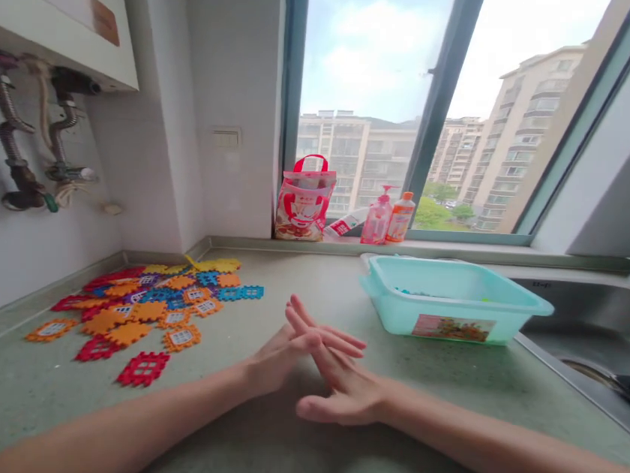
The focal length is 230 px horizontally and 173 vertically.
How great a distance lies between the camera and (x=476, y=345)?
1.518 feet

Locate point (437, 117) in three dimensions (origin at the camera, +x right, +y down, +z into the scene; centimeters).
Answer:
(35.5, -46.9, 71.4)

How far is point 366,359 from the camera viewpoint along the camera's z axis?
391 millimetres

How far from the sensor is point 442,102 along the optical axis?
2.275 ft

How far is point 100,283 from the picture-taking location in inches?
18.76

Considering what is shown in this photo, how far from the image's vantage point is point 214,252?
68.7 centimetres

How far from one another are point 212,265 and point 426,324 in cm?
49.2

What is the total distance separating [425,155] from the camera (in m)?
0.768

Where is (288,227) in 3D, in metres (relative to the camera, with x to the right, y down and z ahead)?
(-0.088, -0.038, 0.728)

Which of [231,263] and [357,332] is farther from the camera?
[231,263]

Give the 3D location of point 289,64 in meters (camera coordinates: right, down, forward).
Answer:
(-0.072, -0.645, 0.607)

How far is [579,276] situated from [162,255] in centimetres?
124.8

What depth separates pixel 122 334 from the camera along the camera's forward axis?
14.11 inches

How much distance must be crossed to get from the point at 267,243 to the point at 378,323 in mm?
444

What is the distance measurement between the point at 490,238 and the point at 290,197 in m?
0.805

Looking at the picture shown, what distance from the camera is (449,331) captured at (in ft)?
1.469

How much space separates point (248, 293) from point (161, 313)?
0.577 ft

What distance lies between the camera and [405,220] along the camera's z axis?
2.587 feet

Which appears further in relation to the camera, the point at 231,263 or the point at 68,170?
the point at 231,263

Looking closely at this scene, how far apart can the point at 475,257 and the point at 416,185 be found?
0.354m
